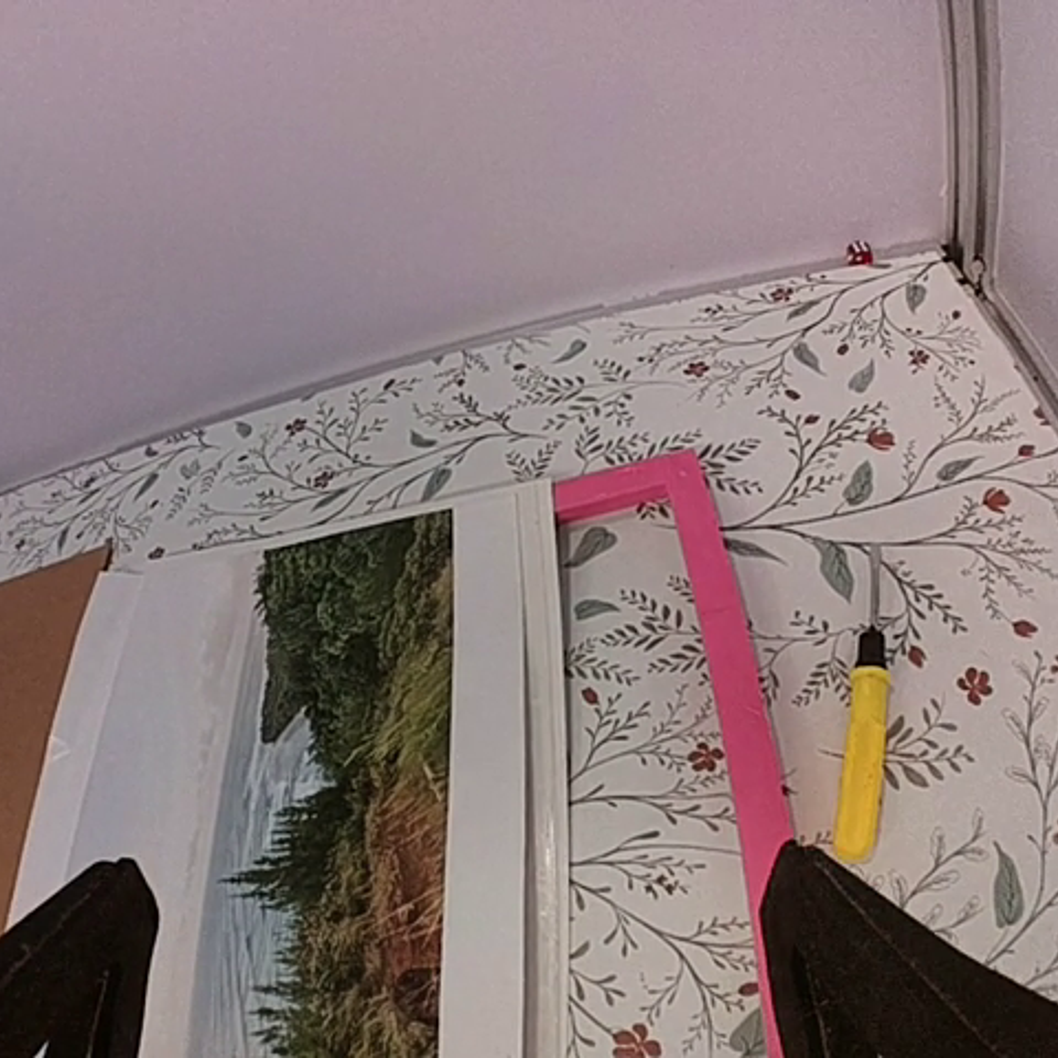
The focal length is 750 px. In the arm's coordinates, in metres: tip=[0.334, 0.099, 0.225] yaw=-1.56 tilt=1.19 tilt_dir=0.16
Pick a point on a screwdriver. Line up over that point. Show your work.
Screwdriver: at (860, 794)
Spot straight below the gripper: (657, 999)
Offset right in the image: about 0.094 m
Offset up in the image: about 0.062 m
Image right, in the arm's axes = (cos(yaw), sin(yaw)) = (cos(-1.56), sin(-1.56)) = (0.011, -1.000)
Image up, in the arm's axes = (-sin(yaw), cos(yaw)) = (1.000, 0.011)
Move = offset right * image right + offset up * image up = 0.094 * (0.011, -1.000) + 0.062 * (1.000, 0.011) = (0.063, -0.093) m
New position = tip + move = (0.334, 0.099) + (0.063, -0.093) = (0.397, 0.006) m
Length of the move = sqrt(0.063^2 + (-0.093)^2) = 0.112 m
Lined up before the move (within 0.02 m)? 0.112 >= 0.02, so no
